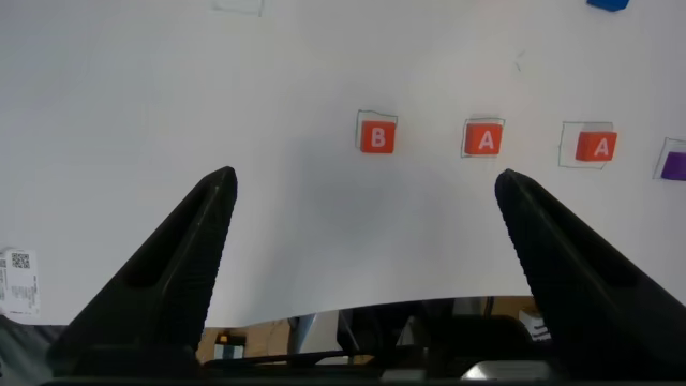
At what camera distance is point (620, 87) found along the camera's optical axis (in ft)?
1.149

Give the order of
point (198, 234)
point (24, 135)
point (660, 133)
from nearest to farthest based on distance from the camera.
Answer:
1. point (198, 234)
2. point (24, 135)
3. point (660, 133)

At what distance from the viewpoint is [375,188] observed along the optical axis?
14.05 inches

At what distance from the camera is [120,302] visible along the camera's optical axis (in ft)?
0.231

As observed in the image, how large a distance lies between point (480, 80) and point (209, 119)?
0.862 ft

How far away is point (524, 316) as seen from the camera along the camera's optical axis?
3.797ft

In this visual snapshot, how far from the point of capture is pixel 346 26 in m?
0.311

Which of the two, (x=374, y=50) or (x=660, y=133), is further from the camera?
(x=660, y=133)

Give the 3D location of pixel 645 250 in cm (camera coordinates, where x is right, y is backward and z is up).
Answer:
(37.0, -41.0, -7.0)

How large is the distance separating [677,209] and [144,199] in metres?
0.588

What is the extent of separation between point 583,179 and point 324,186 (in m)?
0.284

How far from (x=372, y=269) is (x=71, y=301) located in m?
0.320

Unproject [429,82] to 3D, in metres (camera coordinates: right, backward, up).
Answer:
(0.089, -0.332, 0.105)

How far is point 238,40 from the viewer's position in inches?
12.07

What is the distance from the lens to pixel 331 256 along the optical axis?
1.224 feet

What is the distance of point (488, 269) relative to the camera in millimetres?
396

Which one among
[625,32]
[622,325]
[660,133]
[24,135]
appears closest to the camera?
[622,325]

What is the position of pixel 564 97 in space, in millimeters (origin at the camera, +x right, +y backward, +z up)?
(231, -348, 96)

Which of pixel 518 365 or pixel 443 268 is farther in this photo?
pixel 518 365

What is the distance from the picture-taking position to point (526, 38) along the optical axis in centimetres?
32.8

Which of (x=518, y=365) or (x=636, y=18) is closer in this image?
(x=636, y=18)

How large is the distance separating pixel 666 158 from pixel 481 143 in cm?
22.5

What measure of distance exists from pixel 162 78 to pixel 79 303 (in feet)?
0.830
